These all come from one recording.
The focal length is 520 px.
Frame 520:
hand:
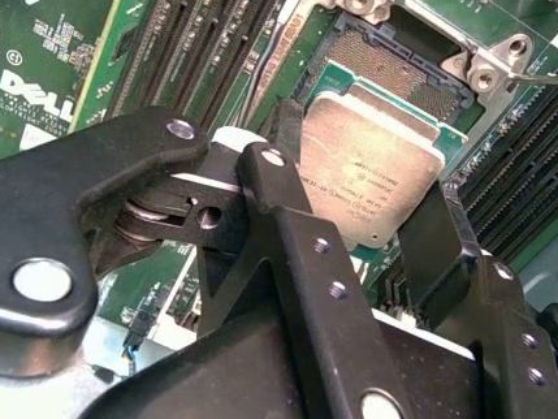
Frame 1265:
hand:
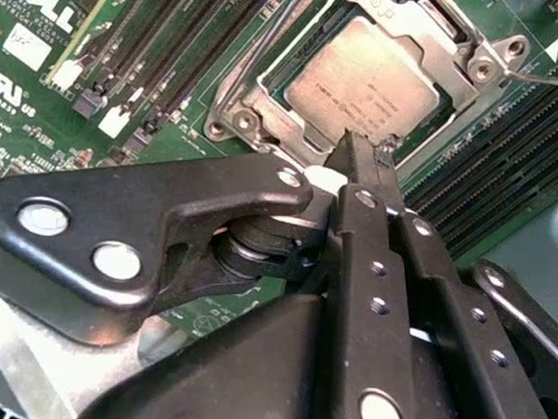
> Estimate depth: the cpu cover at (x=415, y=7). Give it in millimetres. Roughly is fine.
156
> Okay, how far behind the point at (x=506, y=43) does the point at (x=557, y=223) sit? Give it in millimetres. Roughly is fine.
29
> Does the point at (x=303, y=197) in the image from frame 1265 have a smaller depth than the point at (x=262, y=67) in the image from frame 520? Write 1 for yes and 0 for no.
1
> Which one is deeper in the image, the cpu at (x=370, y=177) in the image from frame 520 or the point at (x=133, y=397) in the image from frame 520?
cpu at (x=370, y=177) in the image from frame 520
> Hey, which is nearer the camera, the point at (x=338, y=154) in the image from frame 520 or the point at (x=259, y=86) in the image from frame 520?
point at (x=338, y=154) in the image from frame 520
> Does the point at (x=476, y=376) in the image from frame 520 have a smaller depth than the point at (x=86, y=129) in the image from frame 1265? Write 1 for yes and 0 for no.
1
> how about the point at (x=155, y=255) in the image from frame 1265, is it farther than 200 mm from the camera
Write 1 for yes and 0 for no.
0
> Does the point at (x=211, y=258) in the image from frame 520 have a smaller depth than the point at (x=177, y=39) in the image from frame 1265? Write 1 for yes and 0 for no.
1
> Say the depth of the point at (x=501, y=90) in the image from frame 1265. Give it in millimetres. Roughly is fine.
175
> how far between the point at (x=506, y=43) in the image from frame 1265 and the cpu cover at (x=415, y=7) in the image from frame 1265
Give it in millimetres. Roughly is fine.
36
